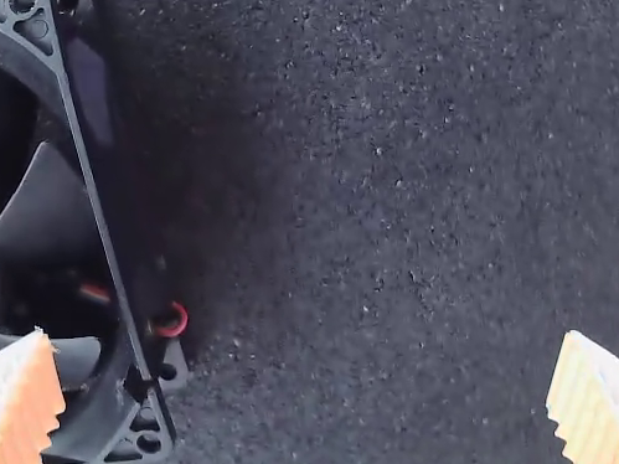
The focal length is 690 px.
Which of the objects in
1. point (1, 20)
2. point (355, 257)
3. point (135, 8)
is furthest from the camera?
point (355, 257)

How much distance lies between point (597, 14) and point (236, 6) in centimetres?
7.8

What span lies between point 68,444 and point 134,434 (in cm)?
1.8

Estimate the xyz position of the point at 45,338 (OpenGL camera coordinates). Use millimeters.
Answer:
(-49, -19, -117)

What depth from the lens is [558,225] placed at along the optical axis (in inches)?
5.79

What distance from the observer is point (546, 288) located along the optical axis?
0.498ft

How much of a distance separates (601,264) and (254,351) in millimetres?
85

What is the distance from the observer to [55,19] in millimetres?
97

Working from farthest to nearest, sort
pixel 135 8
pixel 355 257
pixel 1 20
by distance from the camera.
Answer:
pixel 355 257 → pixel 135 8 → pixel 1 20

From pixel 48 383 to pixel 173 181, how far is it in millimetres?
49

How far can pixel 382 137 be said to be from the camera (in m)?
0.139

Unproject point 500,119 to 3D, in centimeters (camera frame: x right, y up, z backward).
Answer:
(4.0, 2.4, -13.8)

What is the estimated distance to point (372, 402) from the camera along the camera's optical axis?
0.524 feet

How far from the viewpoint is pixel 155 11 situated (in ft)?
0.417

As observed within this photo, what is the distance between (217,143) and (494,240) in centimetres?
6.3

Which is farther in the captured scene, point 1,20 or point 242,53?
point 242,53

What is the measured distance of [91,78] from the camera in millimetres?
116

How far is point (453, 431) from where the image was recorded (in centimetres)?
16.4

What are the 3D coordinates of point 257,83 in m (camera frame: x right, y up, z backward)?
(-0.010, 0.030, -0.134)

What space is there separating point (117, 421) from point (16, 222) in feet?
0.136

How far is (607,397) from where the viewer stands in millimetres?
104

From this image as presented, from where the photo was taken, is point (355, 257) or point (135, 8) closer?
point (135, 8)

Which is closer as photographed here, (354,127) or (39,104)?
(39,104)
